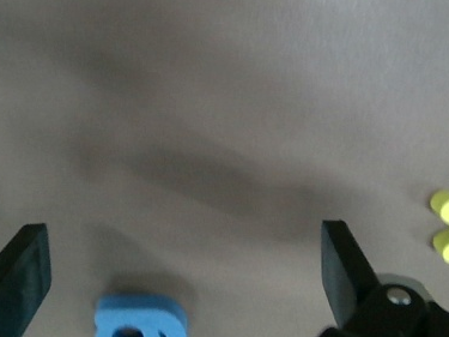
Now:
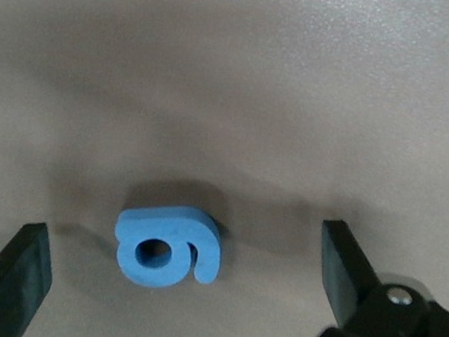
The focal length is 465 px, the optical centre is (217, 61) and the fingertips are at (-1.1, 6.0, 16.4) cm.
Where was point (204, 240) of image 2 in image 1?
[173, 329]
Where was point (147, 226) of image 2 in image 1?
[123, 315]
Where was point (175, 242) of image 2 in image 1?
[147, 330]
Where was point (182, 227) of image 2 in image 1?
[154, 317]
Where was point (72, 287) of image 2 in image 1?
out of view
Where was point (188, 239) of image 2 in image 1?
[159, 328]
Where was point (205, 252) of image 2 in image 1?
out of view
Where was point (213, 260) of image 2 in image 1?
out of view
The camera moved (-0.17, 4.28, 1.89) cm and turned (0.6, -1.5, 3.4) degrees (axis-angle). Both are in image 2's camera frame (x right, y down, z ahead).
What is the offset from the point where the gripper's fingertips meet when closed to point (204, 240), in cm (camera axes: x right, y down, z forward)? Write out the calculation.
In image 1: (173, 329)
Lens distortion: small
Corrected for the turn = (173, 329) rotated by (-0.6, 1.5, -3.4) degrees = (201, 337)
Shift in y = 337 - 240 = 97 px
Pixels from centre = 337 - 61 = 276 px
Depth = (focal length × move down - pixels from centre × move ahead) / shift = (465 × 4.28 - 276 × 1.89) / 97 = (1990.2 - 521.64) / 97 = 1468.56 / 97 = 15.1 cm
Right of the camera = (x - centre x) × depth / focal length = (204 - 217) × 15.1 / 465 = -0.4 cm
Down from the camera = (y - centre y) × depth / focal length = (240 - 61) × 15.1 / 465 = 5.8 cm
From the fingertips = (right, down, depth) - fingertips = (-0.4, 5.8, 15.1) - (-1.1, 6.0, 16.4) = (0.7, -0.2, -1.3) cm
Would the fingertips close on that exact spot? yes
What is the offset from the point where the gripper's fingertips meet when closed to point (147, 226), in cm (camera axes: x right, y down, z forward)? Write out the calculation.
In image 1: (123, 315)
Lens distortion: small
Corrected for the turn = (123, 315) rotated by (-0.6, 1.5, -3.4) degrees = (150, 325)
Shift in y = 325 - 226 = 99 px
Pixels from centre = 325 - 61 = 264 px
Depth = (focal length × move down - pixels from centre × move ahead) / shift = (465 × 4.28 - 264 × 1.89) / 99 = (1990.2 - 498.96) / 99 = 1491.24 / 99 = 15.1 cm
Right of the camera = (x - centre x) × depth / focal length = (147 - 217) × 15.1 / 465 = -2.3 cm
Down from the camera = (y - centre y) × depth / focal length = (226 - 61) × 15.1 / 465 = 5.4 cm
From the fingertips = (right, down, depth) - fingertips = (-2.3, 5.4, 15.1) - (-1.1, 6.0, 16.4) = (-1.2, -0.6, -1.3) cm
Would the fingertips close on that exact spot? yes
